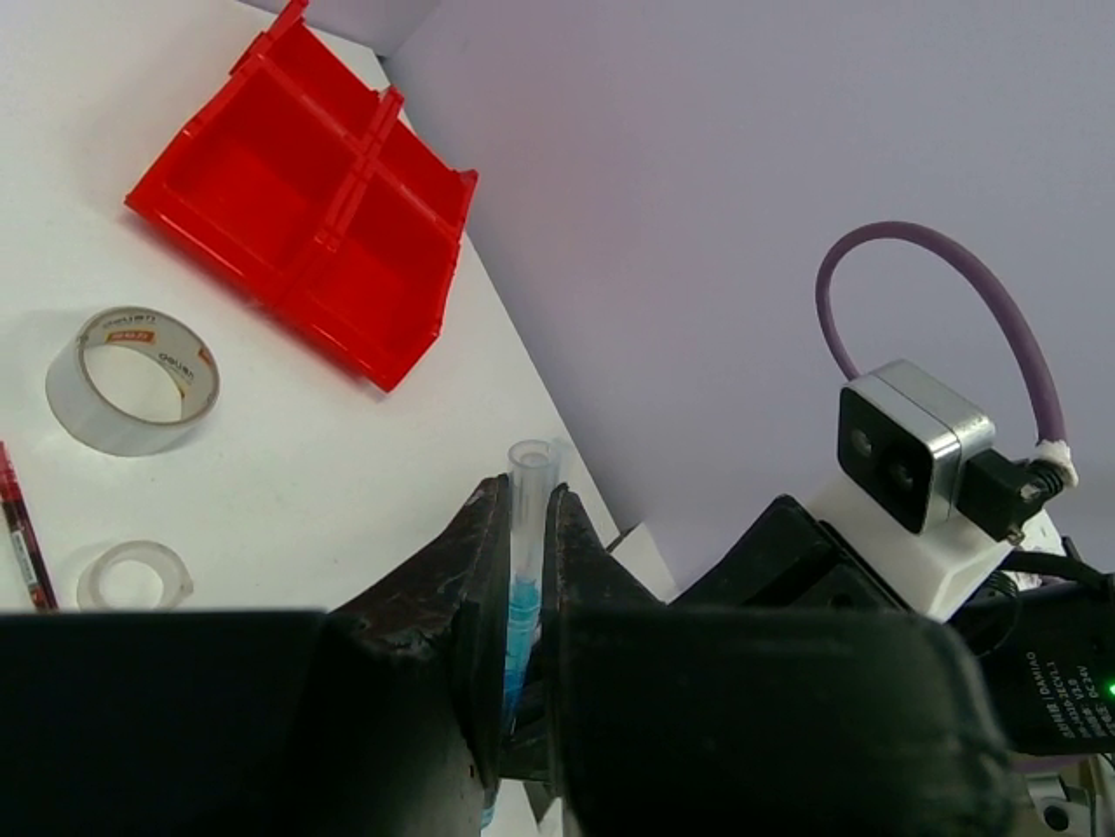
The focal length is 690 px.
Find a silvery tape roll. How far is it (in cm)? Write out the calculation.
Position in the image: (148, 332)
Opposite edges: (77, 437), (187, 328)
Size in pixels = √((187 - 77)² + (437 - 328)²) = 155 px
Actual size ≈ 9.4 cm
Depth = focal length × actual size / size in pixels = 690 × 9.4 / 155 = 41.8 cm
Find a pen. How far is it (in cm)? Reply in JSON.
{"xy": [28, 557], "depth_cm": 36.0}
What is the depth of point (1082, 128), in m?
0.597
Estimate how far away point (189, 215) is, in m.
0.488
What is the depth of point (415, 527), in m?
0.592
